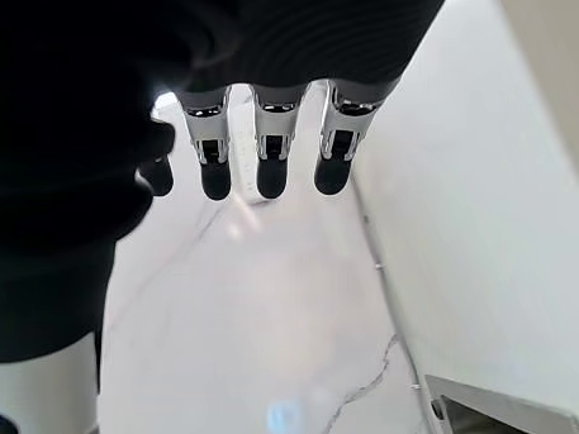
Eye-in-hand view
**Need depth of the spot at (x=117, y=339) from the camera. Roughly is fine. Spell it out.**
Seventy-two centimetres

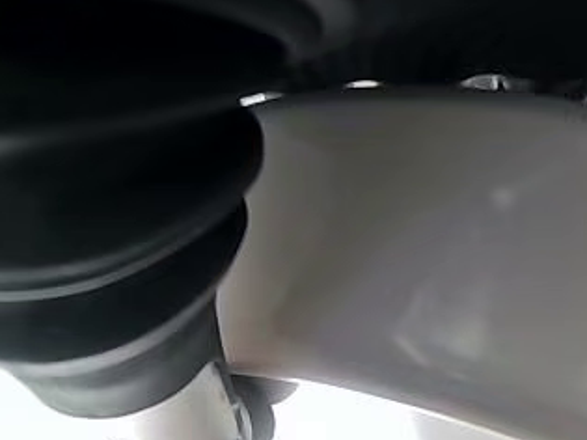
**Need depth of the spot at (x=299, y=94) from the camera. Roughly is fine. Spell it out.**
Ten centimetres

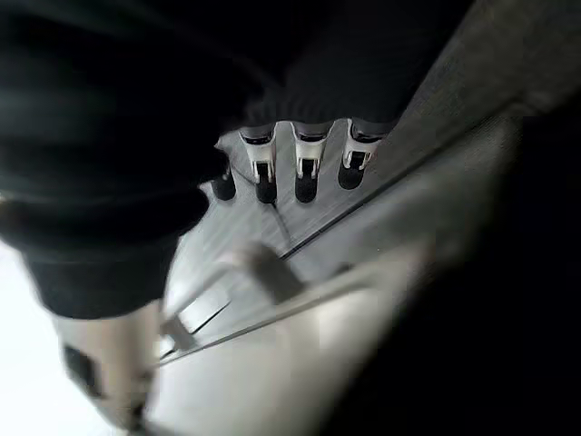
**Need depth of the spot at (x=313, y=390) from the camera. Roughly is fine. Spell it out.**
Nine centimetres

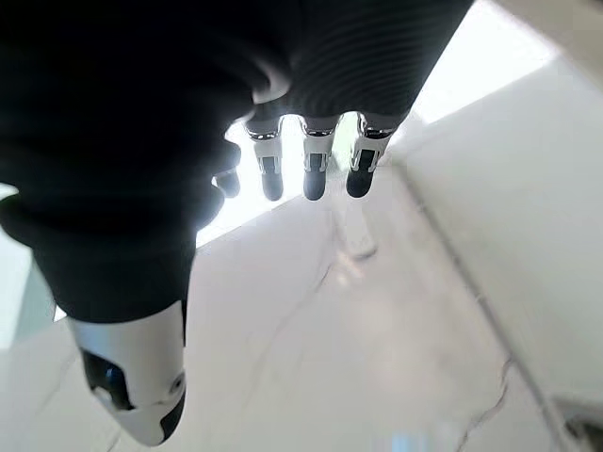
**Need depth of the spot at (x=371, y=93) from the camera. Roughly is fine. Spell it out.**
Eight centimetres

